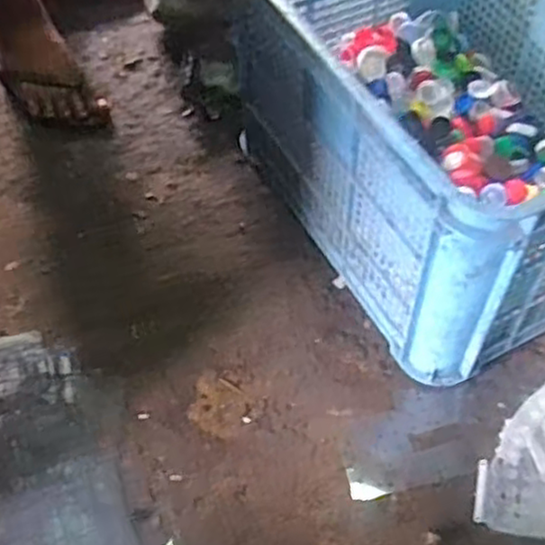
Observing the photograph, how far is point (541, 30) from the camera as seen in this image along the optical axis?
0.900 m

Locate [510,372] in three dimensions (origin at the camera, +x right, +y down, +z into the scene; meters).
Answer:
(0.293, 0.122, 0.865)

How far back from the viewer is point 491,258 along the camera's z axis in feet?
2.200

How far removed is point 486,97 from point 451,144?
0.096 metres

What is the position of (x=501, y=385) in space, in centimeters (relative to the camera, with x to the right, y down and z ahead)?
(27.9, 13.6, 85.3)

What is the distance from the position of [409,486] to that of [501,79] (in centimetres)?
54.9

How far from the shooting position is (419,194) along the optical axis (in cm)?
66.8

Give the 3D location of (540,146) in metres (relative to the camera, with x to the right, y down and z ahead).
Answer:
(0.345, -0.159, 0.939)

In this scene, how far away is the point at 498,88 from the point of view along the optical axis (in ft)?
3.191

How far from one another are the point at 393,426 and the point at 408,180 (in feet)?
0.996

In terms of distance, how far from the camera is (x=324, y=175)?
866 mm

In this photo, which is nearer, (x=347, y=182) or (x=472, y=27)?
(x=347, y=182)

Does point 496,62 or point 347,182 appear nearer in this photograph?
point 347,182

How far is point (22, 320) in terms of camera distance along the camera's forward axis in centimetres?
90.8

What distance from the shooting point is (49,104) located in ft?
3.526

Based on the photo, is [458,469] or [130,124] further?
[130,124]

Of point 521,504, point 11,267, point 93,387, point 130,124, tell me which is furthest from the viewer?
point 130,124

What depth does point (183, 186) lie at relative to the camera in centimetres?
102.9

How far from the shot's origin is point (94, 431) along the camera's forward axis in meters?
0.814

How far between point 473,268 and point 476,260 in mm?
12

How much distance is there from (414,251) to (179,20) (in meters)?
0.534

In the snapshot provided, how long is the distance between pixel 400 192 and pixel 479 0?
1.323 feet

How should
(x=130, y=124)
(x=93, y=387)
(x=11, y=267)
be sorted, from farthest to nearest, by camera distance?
(x=130, y=124) > (x=11, y=267) > (x=93, y=387)
